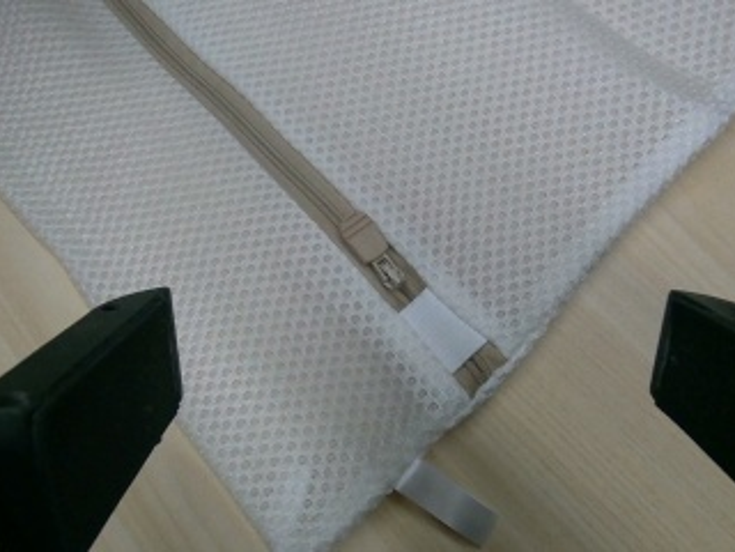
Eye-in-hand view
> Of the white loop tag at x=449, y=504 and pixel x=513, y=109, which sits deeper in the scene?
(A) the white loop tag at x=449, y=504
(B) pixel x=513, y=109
B
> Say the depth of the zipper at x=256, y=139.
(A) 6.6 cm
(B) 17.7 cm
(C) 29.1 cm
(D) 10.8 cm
B
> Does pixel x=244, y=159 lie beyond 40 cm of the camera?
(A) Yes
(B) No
B
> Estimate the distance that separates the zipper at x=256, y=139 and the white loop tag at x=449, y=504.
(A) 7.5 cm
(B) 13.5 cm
B
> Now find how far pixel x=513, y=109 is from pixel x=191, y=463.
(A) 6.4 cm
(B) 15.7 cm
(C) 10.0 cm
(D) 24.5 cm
B
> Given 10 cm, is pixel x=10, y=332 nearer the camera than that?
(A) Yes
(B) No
B
